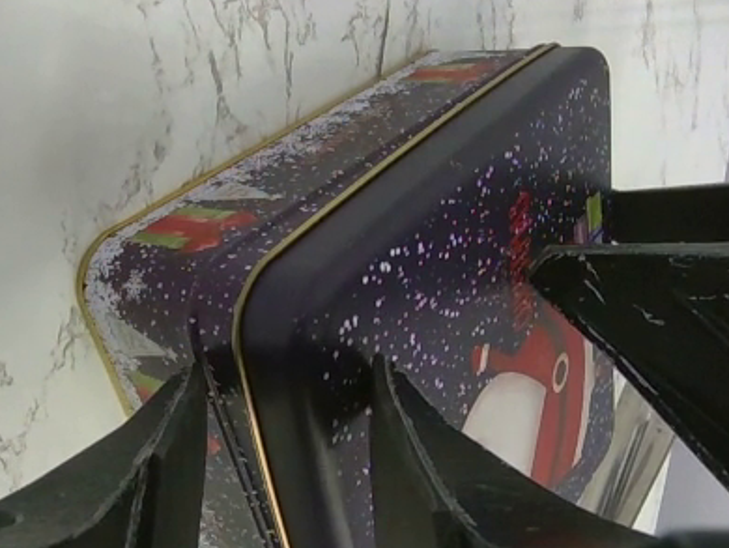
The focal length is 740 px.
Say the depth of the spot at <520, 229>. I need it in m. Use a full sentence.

The camera sees the spot at <520, 229> at a depth of 0.201 m.

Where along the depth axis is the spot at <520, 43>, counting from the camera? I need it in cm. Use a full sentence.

The spot at <520, 43> lies at roughly 32.7 cm from the camera.

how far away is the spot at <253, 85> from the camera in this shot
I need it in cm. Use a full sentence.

From the lens, the spot at <253, 85> is about 20.4 cm away.

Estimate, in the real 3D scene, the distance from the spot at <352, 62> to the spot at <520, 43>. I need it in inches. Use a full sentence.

The vector from the spot at <352, 62> to the spot at <520, 43> has a length of 4.7 in.

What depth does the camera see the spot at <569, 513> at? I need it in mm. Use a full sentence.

The camera sees the spot at <569, 513> at a depth of 78 mm.

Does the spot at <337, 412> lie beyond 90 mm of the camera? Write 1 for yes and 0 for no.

1

